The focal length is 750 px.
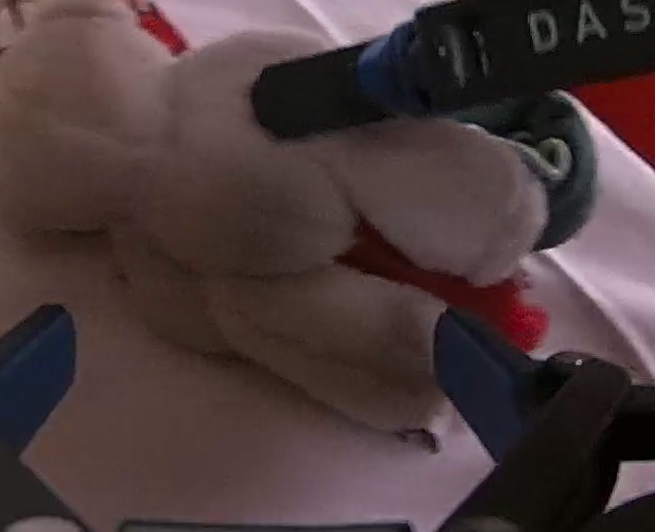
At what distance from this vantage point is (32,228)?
20.3 centimetres

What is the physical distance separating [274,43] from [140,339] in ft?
0.299

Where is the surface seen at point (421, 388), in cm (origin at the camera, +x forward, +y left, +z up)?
(19.9, -2.5, -3.3)

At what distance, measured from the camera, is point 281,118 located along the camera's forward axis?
0.175m

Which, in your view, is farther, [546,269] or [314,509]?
[546,269]

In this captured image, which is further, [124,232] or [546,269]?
[546,269]

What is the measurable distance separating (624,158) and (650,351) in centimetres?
10.3

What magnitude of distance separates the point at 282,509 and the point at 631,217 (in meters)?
0.198

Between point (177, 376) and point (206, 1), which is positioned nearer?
point (177, 376)

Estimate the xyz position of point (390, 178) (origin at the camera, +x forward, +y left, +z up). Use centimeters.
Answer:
(18.7, -1.6, 2.2)

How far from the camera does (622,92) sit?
0.439 metres

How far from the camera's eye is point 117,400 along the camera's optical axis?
196 millimetres

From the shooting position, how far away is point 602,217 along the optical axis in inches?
11.71

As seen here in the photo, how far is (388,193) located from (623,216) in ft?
0.521

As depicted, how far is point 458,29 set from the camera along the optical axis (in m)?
0.117

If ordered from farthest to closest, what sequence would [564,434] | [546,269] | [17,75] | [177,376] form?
[546,269] > [177,376] > [17,75] > [564,434]

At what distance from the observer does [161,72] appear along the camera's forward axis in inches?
7.57

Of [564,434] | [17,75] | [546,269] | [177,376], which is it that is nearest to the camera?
[564,434]

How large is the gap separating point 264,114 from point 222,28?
12.9 cm

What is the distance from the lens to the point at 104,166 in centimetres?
18.7

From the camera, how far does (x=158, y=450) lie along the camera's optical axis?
0.193 metres

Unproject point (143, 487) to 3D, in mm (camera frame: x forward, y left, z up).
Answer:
(186, 46, -59)
